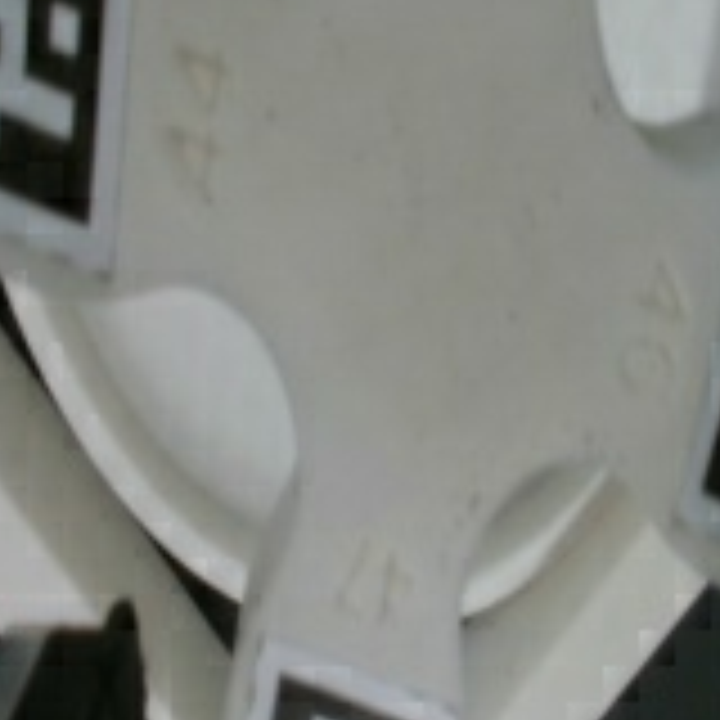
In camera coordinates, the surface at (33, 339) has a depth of 18.9 centimeters.
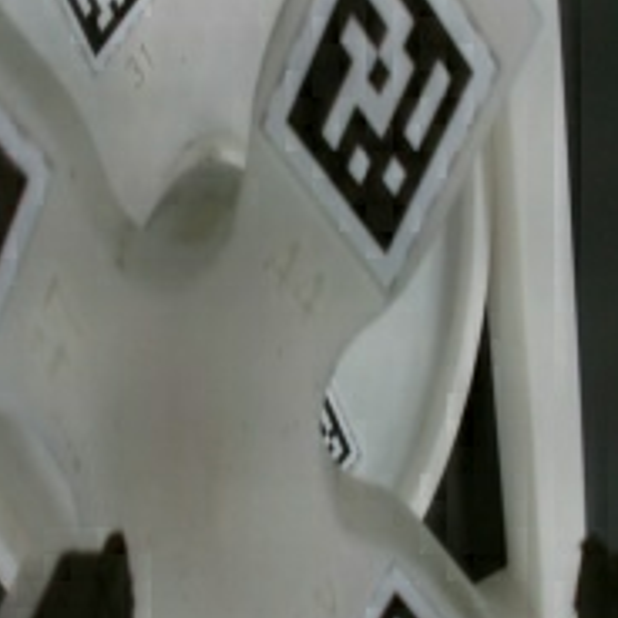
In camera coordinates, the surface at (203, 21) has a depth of 18.9 centimeters.
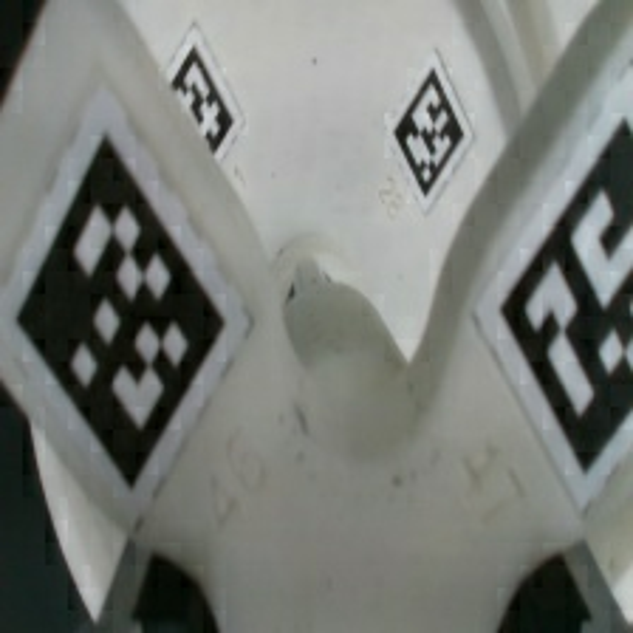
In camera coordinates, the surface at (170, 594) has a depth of 6.1 centimeters.
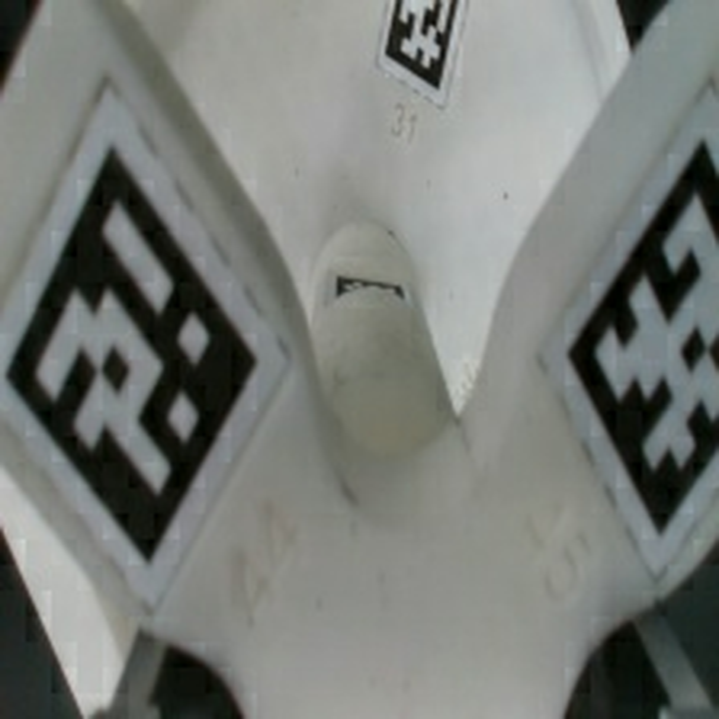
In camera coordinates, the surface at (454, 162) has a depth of 18.2 centimeters.
